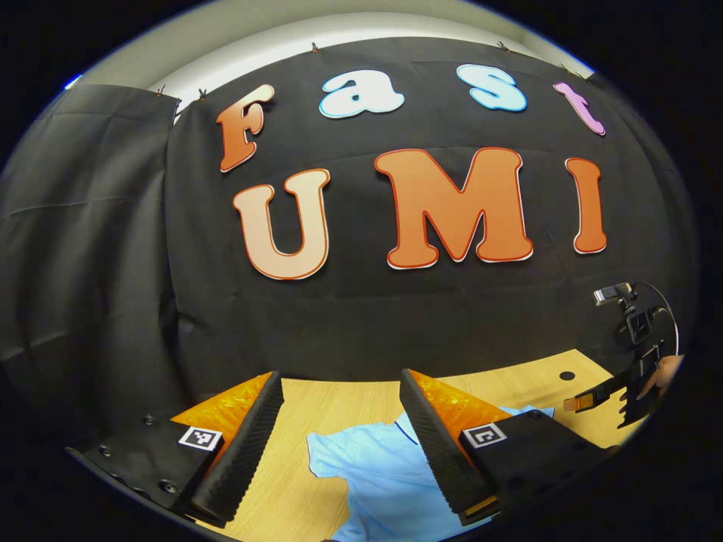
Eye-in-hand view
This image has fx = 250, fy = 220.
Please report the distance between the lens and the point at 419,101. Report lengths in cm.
50.0 cm
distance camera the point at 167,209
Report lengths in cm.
61.7 cm
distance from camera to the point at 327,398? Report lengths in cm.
57.9 cm
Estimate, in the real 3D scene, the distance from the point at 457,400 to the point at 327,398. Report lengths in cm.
59.2 cm
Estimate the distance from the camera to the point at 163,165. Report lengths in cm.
60.2 cm
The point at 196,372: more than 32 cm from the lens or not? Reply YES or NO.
YES
